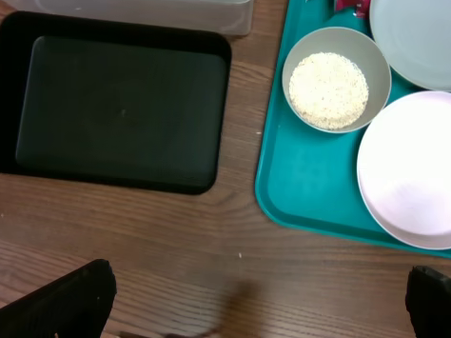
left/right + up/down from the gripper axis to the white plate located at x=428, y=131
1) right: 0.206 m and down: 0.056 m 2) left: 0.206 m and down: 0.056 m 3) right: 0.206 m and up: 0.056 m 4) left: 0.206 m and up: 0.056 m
1
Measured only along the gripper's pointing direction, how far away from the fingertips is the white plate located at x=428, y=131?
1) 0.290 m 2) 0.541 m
1
